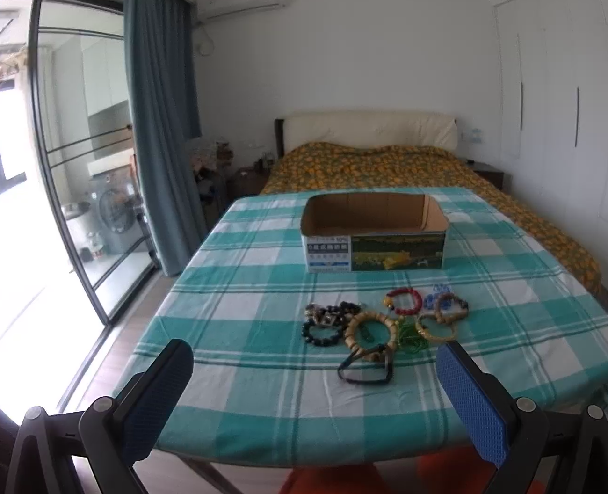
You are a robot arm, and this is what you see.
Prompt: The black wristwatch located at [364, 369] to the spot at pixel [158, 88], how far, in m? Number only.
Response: 2.13

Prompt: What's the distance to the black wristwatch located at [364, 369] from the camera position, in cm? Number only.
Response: 35

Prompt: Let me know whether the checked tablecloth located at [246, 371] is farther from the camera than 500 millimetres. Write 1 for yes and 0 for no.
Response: 0

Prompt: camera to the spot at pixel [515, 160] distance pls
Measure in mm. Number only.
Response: 2262

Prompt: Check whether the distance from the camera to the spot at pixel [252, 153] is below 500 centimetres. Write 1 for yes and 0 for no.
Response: 1

